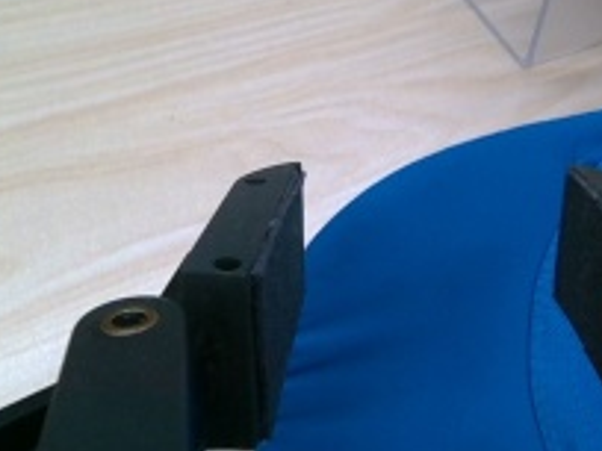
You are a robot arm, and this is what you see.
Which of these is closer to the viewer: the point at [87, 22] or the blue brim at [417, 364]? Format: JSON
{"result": "blue brim at [417, 364]"}
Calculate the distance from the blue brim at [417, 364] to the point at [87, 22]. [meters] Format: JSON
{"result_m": 0.184}
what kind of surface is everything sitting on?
it's a pale surface with a wood grain look.
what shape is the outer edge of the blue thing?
its outer edge is a smooth, rounded curve.
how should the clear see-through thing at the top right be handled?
gently, so it doesn't get scratched
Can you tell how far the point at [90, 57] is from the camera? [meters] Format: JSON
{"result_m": 0.241}
